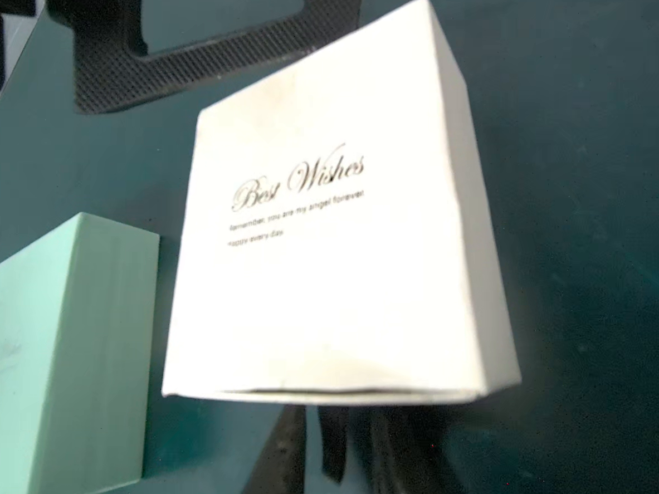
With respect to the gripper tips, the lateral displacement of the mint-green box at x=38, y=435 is 0.095 m left.
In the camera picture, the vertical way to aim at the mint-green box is down.
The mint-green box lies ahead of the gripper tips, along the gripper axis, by 0.015 m.
